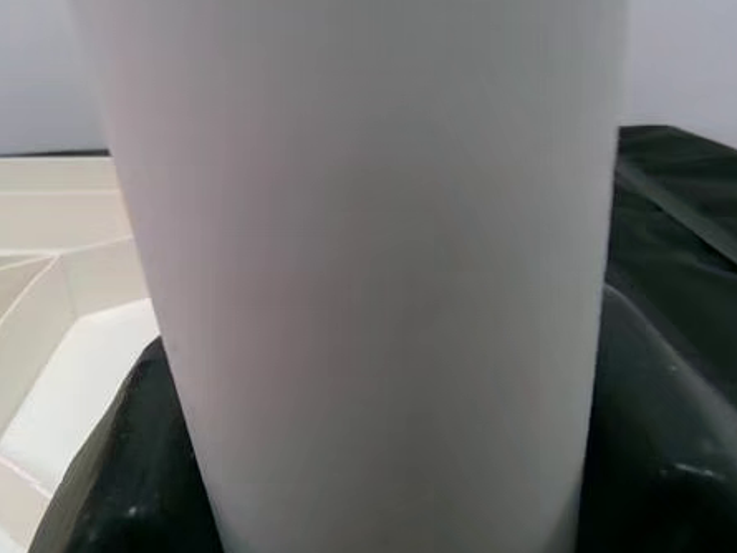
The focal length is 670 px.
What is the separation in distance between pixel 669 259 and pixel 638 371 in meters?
0.33

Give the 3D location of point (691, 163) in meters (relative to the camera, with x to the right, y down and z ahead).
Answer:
(0.236, -0.084, 0.502)

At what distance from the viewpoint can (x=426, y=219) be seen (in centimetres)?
5.2

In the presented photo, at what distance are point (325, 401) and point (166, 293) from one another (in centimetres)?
1.6

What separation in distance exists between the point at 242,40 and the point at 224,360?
2.5 cm

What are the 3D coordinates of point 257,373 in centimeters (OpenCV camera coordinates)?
(-0.9, 0.8, 5.3)

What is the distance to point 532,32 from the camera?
0.05 m

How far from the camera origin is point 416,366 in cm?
5.2

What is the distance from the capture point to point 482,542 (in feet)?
0.19

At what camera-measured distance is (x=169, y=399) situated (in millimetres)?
65

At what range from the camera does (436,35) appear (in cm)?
4.8

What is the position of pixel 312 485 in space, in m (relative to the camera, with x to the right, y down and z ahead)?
(-0.005, 0.017, 0.055)

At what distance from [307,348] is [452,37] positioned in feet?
0.08

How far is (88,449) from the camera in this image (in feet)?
0.21

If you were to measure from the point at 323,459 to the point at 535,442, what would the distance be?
0.057 ft

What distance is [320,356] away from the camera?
0.171 feet

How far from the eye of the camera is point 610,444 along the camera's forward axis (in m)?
0.06
